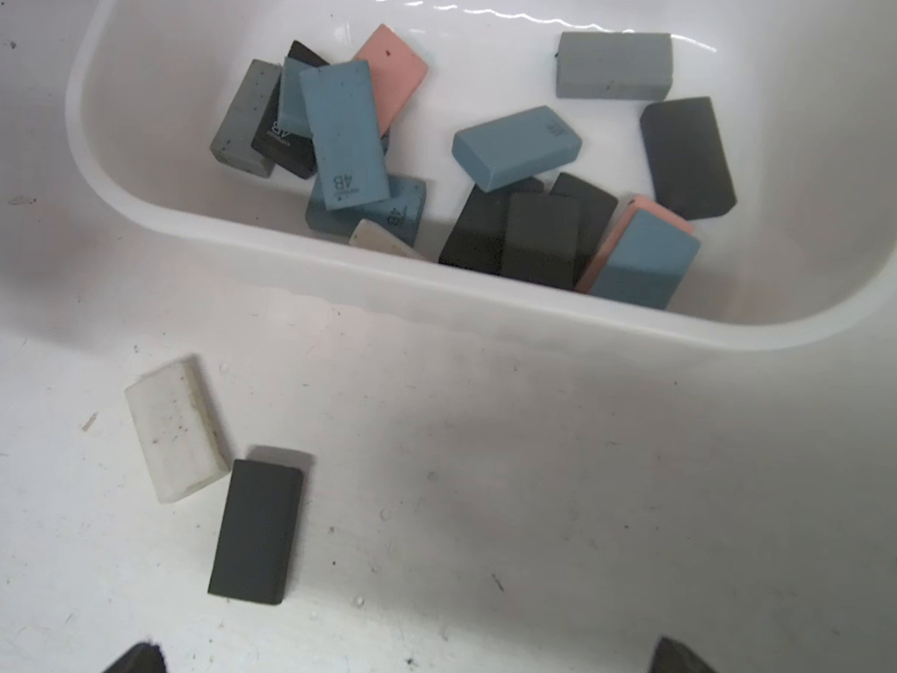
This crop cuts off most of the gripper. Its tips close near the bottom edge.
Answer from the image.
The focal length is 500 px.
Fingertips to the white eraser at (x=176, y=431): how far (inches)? 5.1 inches
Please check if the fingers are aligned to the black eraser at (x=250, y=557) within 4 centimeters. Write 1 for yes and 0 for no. 0
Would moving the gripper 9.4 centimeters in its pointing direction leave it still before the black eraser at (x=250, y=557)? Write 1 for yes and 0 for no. 0
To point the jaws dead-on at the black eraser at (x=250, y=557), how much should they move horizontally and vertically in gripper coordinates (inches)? Left 2.1 inches; down 1.6 inches
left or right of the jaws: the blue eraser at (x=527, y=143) Right
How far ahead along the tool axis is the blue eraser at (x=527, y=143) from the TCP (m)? 0.148 meters
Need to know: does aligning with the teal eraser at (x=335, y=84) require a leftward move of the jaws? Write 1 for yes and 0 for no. 1
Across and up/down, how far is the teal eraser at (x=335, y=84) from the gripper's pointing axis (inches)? Left 1.0 inches; up 3.8 inches
